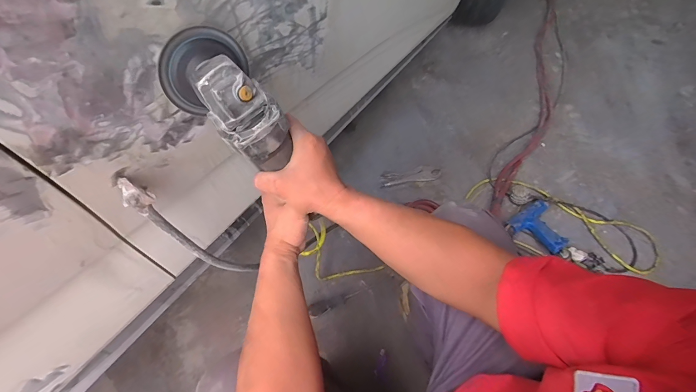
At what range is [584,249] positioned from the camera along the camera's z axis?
3.095ft

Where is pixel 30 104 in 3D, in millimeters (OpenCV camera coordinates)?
(-250, -72, 254)

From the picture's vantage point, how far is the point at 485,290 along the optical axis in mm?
360

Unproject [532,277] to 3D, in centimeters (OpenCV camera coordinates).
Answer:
(17.8, 7.9, 30.5)

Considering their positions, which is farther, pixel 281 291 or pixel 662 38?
pixel 662 38

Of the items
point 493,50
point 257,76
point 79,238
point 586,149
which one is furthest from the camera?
point 493,50

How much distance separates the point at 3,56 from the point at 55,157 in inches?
3.59

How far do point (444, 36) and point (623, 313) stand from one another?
1.497 m

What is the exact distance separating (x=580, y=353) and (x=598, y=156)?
46.80 inches

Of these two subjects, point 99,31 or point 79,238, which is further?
point 79,238

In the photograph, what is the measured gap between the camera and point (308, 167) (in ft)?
1.231

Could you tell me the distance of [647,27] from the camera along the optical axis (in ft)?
4.908

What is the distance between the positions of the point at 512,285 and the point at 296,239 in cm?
26.2

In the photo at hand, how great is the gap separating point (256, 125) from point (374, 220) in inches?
6.74

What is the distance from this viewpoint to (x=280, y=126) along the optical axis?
0.346 metres

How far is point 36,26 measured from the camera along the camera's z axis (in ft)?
0.765

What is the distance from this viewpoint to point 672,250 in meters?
0.994

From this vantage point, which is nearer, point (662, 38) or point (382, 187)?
point (382, 187)

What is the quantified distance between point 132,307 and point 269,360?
308mm

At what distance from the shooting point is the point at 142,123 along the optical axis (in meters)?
0.343

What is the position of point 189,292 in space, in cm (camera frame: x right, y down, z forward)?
(-43.1, 26.4, 87.2)

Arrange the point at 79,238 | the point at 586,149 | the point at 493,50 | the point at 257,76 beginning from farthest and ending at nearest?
the point at 493,50, the point at 586,149, the point at 257,76, the point at 79,238

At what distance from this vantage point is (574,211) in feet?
3.321
